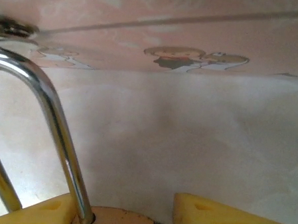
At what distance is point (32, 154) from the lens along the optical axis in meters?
0.103

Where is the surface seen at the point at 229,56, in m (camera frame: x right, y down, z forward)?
(0.019, -0.013, 0.062)

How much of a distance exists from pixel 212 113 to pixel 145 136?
0.026m

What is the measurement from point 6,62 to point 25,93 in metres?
0.062

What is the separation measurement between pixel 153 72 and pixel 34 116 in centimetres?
5.1

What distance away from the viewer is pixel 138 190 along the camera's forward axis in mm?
98

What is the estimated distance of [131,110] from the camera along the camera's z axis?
3.91 inches

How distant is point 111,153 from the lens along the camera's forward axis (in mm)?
100

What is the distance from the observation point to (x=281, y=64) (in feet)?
0.222

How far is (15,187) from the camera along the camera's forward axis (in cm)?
10.3

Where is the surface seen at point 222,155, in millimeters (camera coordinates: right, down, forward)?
(26, 15, 96)

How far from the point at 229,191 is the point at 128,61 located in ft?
0.189

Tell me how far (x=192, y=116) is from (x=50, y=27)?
0.206 ft

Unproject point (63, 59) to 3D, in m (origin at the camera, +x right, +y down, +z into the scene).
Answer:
(-0.027, -0.017, 0.080)

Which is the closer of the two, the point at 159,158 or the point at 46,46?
the point at 46,46

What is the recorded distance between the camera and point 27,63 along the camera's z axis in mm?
49

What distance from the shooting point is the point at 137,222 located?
0.287 ft

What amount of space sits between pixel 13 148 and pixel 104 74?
0.049 metres

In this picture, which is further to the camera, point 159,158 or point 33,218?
point 159,158

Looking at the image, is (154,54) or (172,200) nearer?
(154,54)

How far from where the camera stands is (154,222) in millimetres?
91
